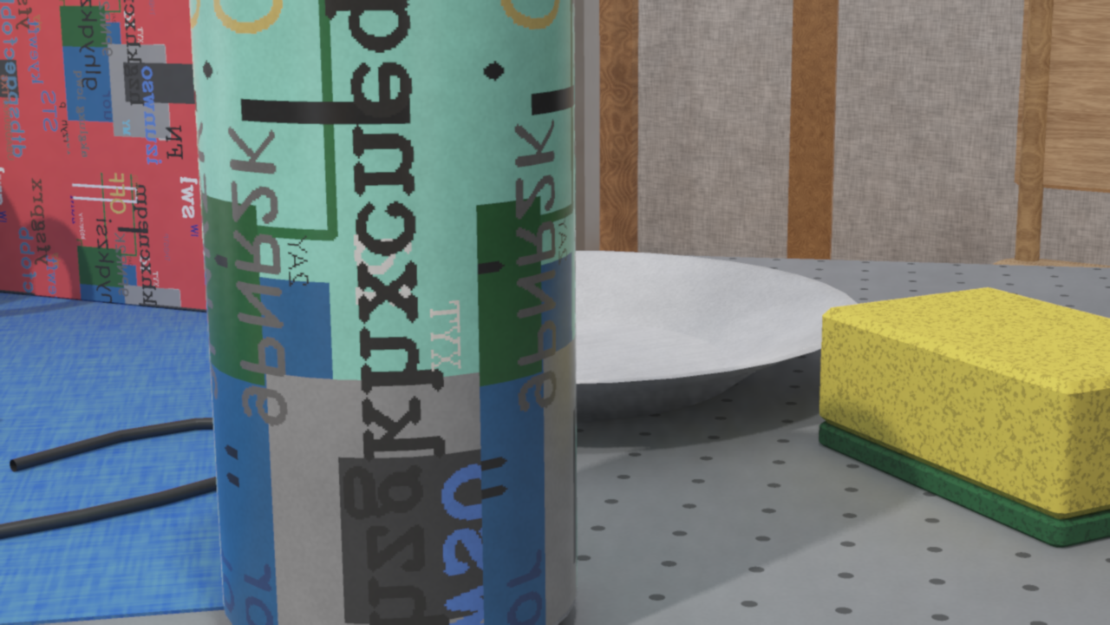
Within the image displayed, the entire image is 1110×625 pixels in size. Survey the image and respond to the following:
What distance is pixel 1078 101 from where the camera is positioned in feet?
5.944

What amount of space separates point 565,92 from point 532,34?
0.016 meters

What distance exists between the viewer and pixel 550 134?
0.267 metres

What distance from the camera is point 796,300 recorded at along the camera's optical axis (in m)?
0.496

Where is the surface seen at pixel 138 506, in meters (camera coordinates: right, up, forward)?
(-0.093, -0.043, 0.358)

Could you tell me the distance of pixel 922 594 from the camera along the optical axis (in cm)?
31.2

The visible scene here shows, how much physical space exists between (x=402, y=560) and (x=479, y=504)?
0.016 meters

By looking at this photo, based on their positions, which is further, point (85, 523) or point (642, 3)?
point (642, 3)

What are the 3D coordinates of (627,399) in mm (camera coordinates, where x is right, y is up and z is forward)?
(19, -23, 416)

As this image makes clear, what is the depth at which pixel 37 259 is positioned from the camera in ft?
1.921

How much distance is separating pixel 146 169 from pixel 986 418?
0.324 m

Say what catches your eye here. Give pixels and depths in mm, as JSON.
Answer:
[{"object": "sponge", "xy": [977, 404], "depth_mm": 351}]

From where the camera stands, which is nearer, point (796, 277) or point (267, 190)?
point (267, 190)

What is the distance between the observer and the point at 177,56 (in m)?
0.543

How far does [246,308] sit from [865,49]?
386.4cm

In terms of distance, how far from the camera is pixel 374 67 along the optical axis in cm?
24.8

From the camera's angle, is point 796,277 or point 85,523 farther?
point 796,277

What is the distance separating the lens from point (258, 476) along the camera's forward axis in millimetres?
270
